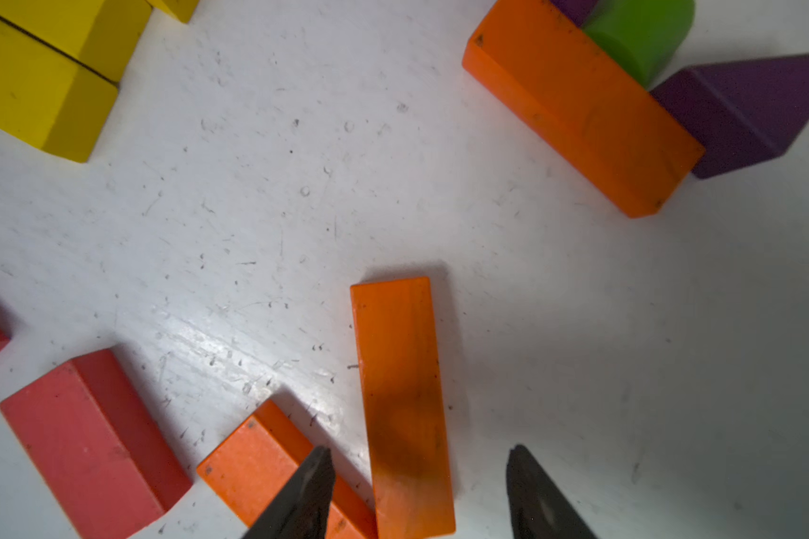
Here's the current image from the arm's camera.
Query: From the TCP, which is closer: the green cylinder or the red block at [83, 425]?
Result: The red block
Query: how far left or right do the fingers have to go to be in line with the orange block at [534, 60]
Round it.
Result: 4 centimetres right
Query: Horizontal alignment with the smaller purple triangle at [743, 105] requires moving which way, left or right?
Result: Right
Query: Tool tip moves 3.3 centimetres along its heading. Still short of the orange block at [534, 60] afterwards? Answer yes or no.
Result: Yes
Query: Still short of the smaller purple triangle at [743, 105] after the jaws advance 9 centimetres straight ahead? Answer yes or no.
Result: No
